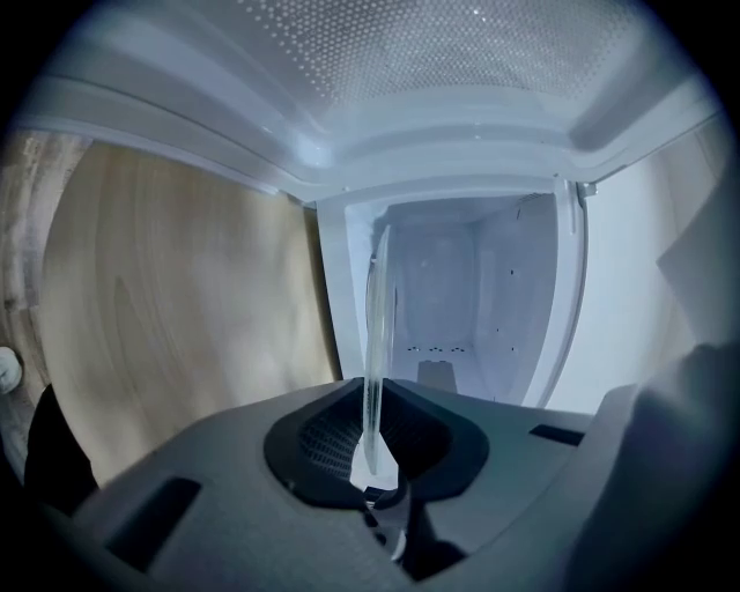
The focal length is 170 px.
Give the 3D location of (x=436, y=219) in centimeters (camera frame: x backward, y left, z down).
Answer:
(-31.2, -12.9, -14.6)

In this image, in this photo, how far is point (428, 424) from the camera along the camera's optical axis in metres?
0.06

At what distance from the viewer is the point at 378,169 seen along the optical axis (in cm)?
9.4

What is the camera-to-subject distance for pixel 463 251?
1.128ft

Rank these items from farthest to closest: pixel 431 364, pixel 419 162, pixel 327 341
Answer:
pixel 431 364 → pixel 327 341 → pixel 419 162

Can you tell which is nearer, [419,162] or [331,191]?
[419,162]

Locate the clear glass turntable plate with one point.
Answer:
(377, 335)

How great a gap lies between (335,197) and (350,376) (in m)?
0.18

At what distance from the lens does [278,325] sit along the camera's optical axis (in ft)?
0.42

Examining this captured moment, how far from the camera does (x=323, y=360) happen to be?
18.7 centimetres

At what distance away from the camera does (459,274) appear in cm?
35.8

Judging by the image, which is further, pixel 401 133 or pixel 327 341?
pixel 327 341

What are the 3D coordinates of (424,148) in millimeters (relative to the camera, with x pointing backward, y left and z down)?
(-74, -29, -77)

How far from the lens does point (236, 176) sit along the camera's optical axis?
2.96 inches

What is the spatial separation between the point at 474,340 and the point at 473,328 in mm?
27

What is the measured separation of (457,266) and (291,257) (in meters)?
0.34

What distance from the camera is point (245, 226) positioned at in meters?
0.10

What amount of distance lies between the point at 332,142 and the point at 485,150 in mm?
83
